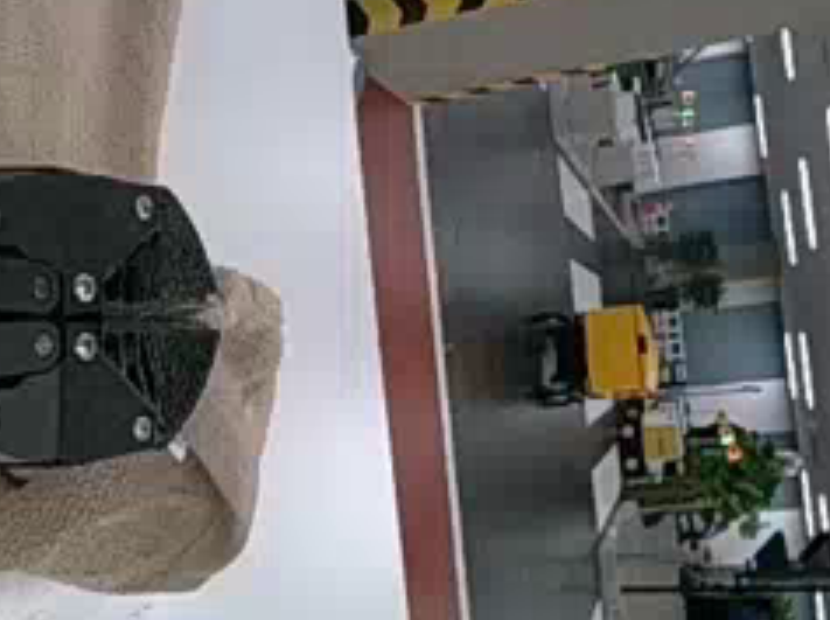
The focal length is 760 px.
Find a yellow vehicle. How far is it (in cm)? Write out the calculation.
Location: (600, 348)
Edges: (592, 312), (600, 396)
Size in the image = √((600 − 592)² + (396 − 312)²) = 84 px
Actual size ≈ 52.0 cm
Distance from the camera = focal length × actual size / size in the image = 760 × 52.0 / 84 = 470.5 cm
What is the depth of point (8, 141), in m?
0.273
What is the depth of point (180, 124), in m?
0.383
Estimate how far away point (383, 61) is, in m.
2.622
